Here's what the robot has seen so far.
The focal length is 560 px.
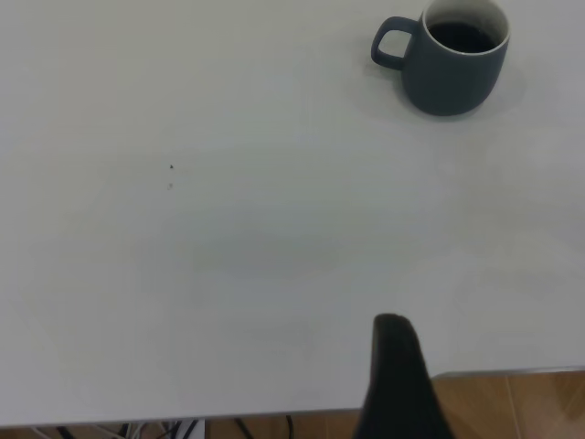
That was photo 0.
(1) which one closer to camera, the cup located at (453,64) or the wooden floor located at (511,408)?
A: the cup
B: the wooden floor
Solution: A: the cup
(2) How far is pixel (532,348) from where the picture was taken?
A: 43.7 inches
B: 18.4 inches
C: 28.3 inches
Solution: B: 18.4 inches
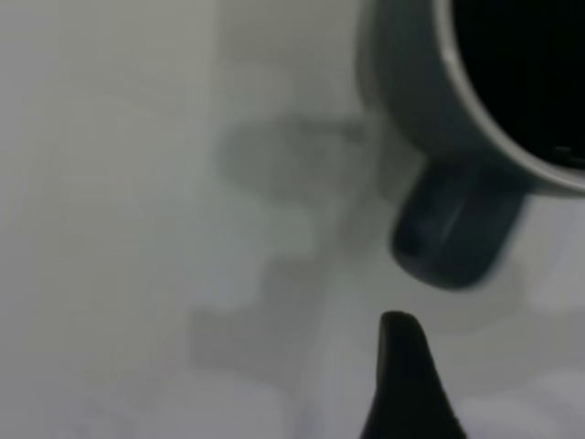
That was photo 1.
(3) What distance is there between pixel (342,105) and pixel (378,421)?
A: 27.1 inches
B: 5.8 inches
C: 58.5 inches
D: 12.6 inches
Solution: B: 5.8 inches
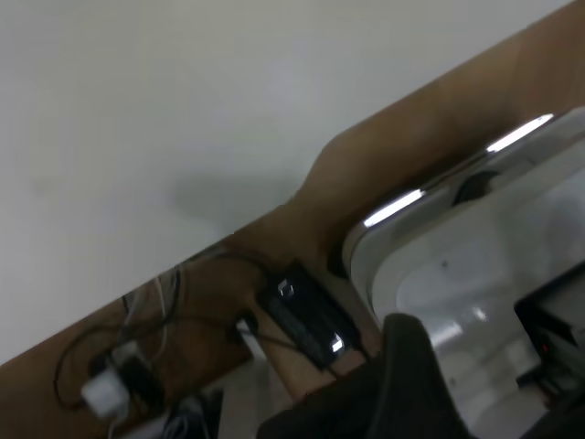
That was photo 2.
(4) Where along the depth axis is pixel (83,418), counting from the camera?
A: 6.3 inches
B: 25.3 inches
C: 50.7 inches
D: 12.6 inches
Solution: C: 50.7 inches
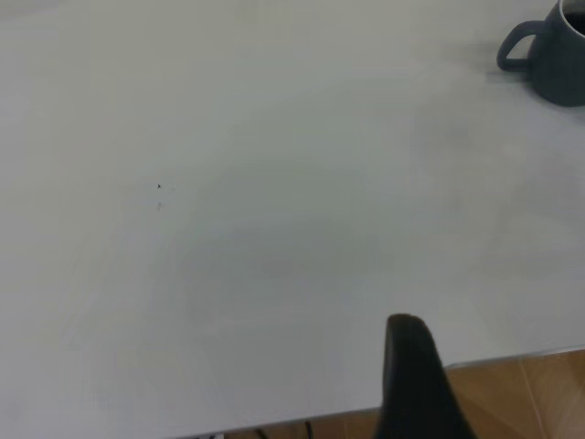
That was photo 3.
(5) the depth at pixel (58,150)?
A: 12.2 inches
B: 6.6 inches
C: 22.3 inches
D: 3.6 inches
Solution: C: 22.3 inches
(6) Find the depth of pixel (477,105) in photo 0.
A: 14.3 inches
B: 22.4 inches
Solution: B: 22.4 inches
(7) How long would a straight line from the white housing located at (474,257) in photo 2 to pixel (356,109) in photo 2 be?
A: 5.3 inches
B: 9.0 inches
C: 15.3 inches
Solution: C: 15.3 inches
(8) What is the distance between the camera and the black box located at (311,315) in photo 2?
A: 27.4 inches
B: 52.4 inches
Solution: B: 52.4 inches
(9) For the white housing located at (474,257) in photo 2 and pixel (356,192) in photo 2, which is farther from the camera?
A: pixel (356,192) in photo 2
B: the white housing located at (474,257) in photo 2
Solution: A: pixel (356,192) in photo 2
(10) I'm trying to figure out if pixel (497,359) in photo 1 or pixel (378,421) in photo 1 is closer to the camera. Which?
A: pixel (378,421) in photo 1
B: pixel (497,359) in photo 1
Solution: A: pixel (378,421) in photo 1
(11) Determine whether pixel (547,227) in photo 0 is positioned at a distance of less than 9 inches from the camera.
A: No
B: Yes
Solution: A: No
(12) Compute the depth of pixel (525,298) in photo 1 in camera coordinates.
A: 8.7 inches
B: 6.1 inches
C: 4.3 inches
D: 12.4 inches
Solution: A: 8.7 inches
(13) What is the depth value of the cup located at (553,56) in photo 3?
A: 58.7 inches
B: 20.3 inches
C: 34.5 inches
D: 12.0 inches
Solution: B: 20.3 inches
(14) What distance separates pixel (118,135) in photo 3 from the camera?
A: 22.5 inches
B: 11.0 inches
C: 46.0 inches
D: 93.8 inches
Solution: A: 22.5 inches
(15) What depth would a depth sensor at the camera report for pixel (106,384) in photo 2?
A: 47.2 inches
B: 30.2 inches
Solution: A: 47.2 inches
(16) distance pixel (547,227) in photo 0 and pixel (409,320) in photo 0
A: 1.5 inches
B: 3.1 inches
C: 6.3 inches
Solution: C: 6.3 inches
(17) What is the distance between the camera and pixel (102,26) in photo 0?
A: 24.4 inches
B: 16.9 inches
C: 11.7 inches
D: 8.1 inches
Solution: A: 24.4 inches
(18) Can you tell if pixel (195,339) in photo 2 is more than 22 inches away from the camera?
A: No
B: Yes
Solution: B: Yes
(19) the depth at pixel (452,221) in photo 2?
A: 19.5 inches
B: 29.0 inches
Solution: B: 29.0 inches
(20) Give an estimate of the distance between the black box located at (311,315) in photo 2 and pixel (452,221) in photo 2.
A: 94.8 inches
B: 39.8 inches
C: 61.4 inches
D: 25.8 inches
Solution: D: 25.8 inches
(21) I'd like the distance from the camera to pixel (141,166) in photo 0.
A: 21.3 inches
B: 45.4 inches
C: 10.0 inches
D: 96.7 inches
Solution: A: 21.3 inches
